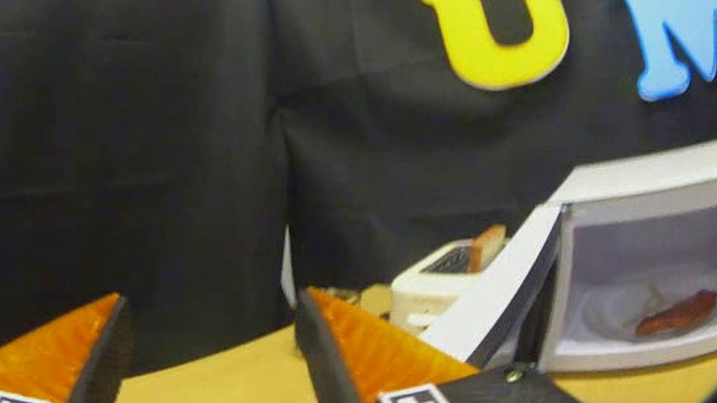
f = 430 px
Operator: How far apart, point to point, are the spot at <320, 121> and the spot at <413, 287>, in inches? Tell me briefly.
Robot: As the crow flies, the spot at <320, 121> to the spot at <413, 287> is 27.9 inches.
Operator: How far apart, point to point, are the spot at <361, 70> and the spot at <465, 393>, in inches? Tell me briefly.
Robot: As the crow flies, the spot at <361, 70> to the spot at <465, 393> is 38.3 inches.
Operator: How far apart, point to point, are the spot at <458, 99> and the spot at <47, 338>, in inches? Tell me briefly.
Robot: As the crow flies, the spot at <458, 99> to the spot at <47, 338> is 33.5 inches.
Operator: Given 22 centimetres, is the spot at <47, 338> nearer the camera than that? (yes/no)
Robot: yes
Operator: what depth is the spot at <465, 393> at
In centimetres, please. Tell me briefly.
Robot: Relative to the camera, the spot at <465, 393> sits at a depth of 8.8 centimetres.
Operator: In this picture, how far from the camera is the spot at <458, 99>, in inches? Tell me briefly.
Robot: From the lens, the spot at <458, 99> is about 33.2 inches away.
